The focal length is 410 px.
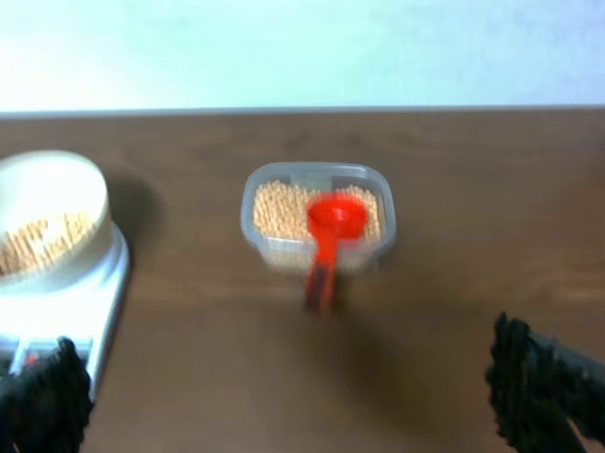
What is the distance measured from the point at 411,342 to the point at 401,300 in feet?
0.160

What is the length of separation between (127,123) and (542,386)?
26.17 inches

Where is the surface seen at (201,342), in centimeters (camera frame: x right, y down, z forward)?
(-10.4, 11.9, 41.1)

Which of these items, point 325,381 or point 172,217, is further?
point 172,217

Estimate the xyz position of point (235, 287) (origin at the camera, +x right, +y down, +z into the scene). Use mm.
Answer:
(-76, 68, 453)

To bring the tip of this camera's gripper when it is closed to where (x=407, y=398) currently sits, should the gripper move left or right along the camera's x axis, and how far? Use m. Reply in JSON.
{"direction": "right", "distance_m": 0.104}

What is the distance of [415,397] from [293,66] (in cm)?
46.8

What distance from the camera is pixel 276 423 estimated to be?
1.208ft

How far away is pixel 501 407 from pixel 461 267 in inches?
16.38

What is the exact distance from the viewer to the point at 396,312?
44.2 centimetres

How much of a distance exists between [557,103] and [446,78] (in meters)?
0.198

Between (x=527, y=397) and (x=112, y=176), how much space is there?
0.576 m

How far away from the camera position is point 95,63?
58.4 cm

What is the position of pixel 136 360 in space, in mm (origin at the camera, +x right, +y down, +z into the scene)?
(-165, 134, 397)

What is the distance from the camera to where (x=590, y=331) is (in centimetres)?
43.5

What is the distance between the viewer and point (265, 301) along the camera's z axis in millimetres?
444

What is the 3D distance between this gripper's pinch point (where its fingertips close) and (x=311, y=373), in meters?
0.322

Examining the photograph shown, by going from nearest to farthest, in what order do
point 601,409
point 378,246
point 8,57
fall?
point 601,409
point 378,246
point 8,57

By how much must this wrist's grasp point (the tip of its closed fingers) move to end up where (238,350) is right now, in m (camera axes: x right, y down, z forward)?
(-0.058, 0.091, 0.314)

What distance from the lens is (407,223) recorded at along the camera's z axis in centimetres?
51.9

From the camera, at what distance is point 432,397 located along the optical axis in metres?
0.389

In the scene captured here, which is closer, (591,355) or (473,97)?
(591,355)

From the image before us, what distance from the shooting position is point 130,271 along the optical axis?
46.0 cm

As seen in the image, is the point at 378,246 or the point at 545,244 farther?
the point at 545,244

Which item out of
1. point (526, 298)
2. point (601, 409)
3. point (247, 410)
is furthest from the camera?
point (526, 298)

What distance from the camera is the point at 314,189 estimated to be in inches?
18.93

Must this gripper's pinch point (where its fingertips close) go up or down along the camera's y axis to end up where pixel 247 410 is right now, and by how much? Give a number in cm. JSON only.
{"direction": "down", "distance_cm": 13.5}
